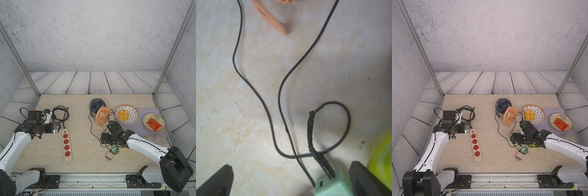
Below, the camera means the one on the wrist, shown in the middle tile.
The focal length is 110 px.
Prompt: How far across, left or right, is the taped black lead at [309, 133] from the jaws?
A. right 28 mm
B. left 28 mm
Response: A. right 28 mm

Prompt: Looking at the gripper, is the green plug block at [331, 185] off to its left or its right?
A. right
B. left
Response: A. right

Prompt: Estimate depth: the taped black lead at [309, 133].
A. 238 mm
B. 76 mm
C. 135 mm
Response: C. 135 mm

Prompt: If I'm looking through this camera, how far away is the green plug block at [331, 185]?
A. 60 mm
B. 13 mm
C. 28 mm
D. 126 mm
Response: D. 126 mm

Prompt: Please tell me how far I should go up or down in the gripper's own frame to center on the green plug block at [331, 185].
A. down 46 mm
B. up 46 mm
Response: A. down 46 mm

